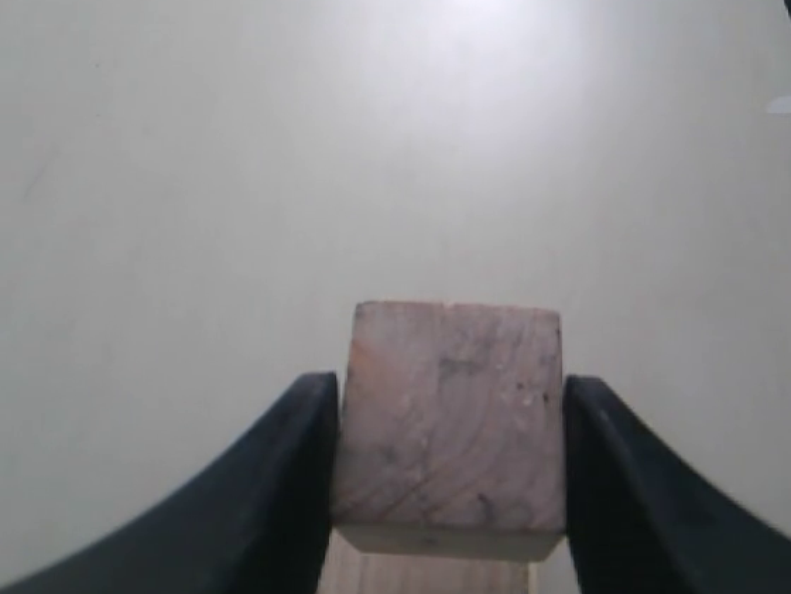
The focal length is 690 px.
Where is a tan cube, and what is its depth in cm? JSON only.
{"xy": [449, 436], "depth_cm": 9.8}
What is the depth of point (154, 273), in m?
0.43
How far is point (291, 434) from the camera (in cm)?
9.8
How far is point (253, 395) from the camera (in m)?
0.39
